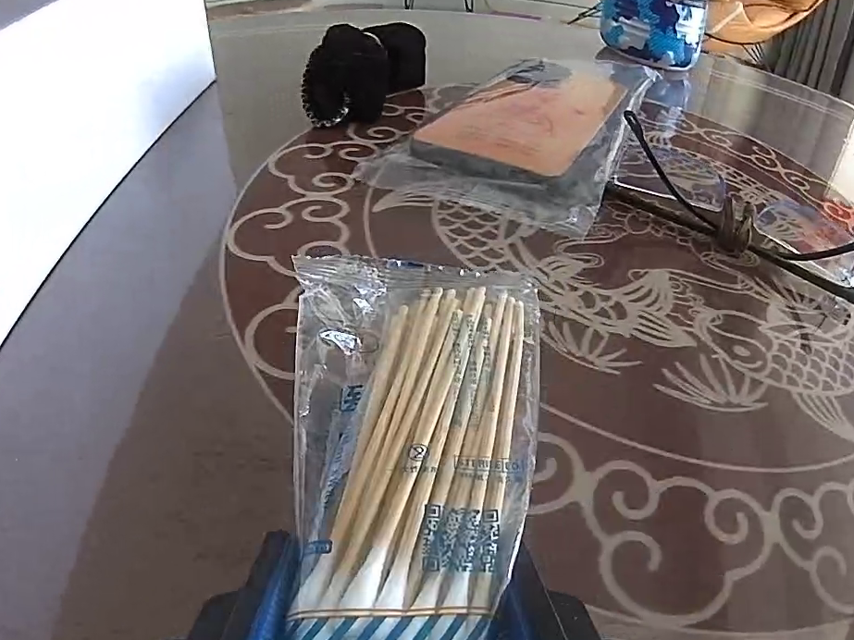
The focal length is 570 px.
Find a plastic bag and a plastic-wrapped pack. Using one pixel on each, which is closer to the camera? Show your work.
Plastic bag: pixel (531, 144), depth ≈ 22.9 cm
Plastic-wrapped pack: pixel (418, 365), depth ≈ 12.2 cm
Comparison: 12.2 < 22.9
Closer to the camera: plastic-wrapped pack
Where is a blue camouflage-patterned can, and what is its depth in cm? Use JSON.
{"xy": [655, 2], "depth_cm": 31.5}
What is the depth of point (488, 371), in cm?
12.2
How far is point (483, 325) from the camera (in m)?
0.13
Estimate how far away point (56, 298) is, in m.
0.19
